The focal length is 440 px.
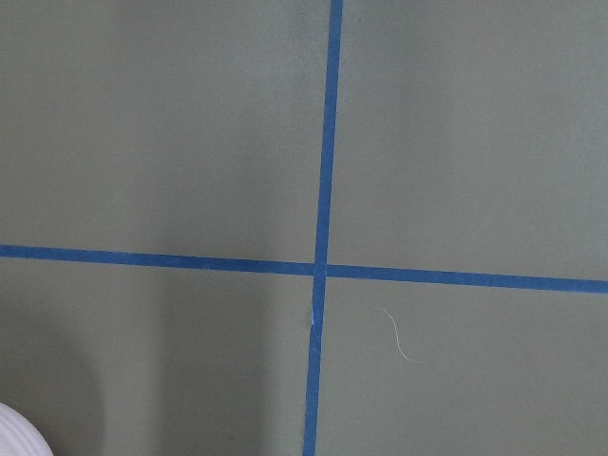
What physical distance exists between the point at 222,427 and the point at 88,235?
19.2 cm

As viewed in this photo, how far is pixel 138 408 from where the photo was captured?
1.165ft

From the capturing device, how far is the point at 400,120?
36.4cm

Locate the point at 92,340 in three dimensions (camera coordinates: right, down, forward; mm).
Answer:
(-174, 93, 359)

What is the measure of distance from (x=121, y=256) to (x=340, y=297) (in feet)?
0.60

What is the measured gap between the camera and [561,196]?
0.36 meters

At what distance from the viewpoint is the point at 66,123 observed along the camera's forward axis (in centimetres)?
37.1

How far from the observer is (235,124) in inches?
14.48

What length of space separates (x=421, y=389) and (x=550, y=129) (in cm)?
23.6

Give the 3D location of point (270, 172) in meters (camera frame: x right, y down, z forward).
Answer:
(-0.029, -0.045, 0.365)

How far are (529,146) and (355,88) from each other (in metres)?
0.15

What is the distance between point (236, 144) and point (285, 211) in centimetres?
7.0

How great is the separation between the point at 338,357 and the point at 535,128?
0.811ft

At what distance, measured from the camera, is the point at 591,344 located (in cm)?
35.0

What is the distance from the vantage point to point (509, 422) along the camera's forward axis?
348 mm

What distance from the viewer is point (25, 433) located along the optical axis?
0.29 meters

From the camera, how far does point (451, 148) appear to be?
36.2 centimetres

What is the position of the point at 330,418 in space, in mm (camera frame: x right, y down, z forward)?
(20, 154, 351)
